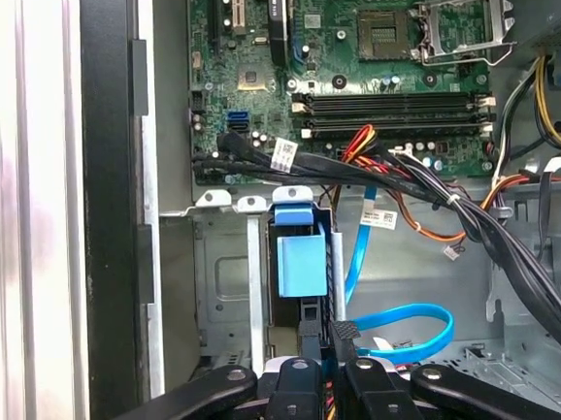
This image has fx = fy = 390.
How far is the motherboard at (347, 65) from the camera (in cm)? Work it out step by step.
Actual span ≈ 24.2 cm
Opposite edges: (190, 65), (486, 65)
Span in pixels = 486 - 190 = 296 px
Distance from the camera = focal length × actual span / span in pixels = 390 × 24.2 / 296 = 31.9 cm
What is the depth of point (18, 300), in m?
0.322
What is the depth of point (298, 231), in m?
0.172
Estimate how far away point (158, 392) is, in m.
0.156
